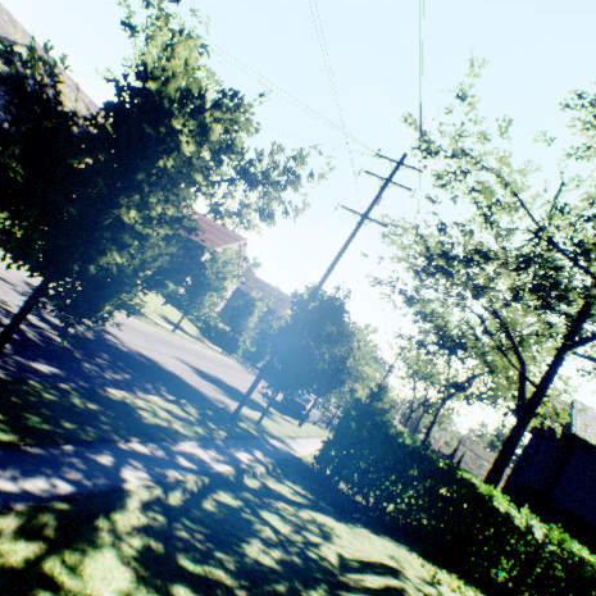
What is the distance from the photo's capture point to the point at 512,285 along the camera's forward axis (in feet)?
51.8

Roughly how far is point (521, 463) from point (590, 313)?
584 inches

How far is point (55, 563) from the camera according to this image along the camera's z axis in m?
4.30

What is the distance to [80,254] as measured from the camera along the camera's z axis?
615 cm

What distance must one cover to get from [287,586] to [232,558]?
997 mm

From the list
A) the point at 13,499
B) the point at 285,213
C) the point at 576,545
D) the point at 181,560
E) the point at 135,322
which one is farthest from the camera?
the point at 285,213

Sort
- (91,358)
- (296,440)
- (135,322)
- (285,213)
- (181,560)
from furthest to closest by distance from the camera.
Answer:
(285,213) > (135,322) > (296,440) > (91,358) > (181,560)

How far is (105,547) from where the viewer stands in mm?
4975

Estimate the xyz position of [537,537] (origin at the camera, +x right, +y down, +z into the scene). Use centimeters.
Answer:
(732, 735, 1269)

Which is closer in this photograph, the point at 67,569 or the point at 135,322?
the point at 67,569

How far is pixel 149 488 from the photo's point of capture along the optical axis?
6699mm

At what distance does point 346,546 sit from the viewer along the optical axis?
9.91m

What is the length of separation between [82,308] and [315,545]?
22.7 feet

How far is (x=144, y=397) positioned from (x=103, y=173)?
6.80 meters

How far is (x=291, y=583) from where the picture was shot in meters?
6.66

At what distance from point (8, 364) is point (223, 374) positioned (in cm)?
1727

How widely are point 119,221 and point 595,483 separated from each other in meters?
25.3

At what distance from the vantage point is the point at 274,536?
8101 mm

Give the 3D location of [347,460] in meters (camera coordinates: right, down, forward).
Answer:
(1.77, 5.85, 14.74)

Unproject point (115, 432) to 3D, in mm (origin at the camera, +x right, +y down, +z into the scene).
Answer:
(-3564, 2627, 7891)

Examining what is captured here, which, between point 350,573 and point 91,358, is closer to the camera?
point 350,573

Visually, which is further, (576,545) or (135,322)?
(135,322)

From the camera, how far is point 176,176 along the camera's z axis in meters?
6.64
